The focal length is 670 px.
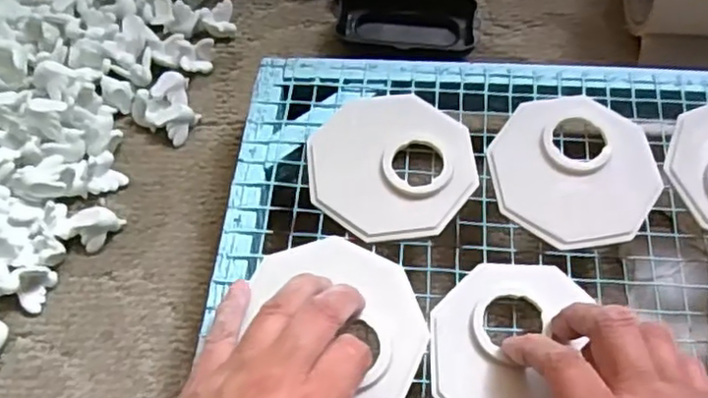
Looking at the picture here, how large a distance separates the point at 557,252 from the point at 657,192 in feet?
0.248

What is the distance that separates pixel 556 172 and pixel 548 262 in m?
0.056

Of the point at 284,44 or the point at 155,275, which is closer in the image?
the point at 155,275

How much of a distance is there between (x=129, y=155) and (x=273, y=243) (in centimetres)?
16.6

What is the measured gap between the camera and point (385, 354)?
35.4 cm

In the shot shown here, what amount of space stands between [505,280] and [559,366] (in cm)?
7.9

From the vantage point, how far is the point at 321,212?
0.400 meters

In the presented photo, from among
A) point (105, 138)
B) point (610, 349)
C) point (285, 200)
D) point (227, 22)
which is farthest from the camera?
point (227, 22)

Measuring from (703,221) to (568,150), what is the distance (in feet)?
0.294

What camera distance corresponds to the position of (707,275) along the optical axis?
376mm

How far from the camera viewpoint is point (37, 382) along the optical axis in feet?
1.385

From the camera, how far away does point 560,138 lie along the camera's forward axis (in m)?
0.415

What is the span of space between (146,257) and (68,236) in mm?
53

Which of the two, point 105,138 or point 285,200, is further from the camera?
point 105,138

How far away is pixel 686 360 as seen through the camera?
12.21 inches

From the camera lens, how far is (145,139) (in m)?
0.504

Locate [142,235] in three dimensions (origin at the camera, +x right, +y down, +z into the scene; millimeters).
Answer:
(-143, 24, 465)

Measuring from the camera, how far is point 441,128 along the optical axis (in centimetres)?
42.0

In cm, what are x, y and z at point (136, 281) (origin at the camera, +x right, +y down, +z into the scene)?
(-14.1, 5.4, 44.9)

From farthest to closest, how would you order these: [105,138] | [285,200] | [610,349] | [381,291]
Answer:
[105,138]
[285,200]
[381,291]
[610,349]

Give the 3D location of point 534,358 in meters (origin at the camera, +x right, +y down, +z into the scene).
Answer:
(0.087, 0.076, 0.318)

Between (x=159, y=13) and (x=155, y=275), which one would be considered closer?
(x=155, y=275)

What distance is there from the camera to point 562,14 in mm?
548
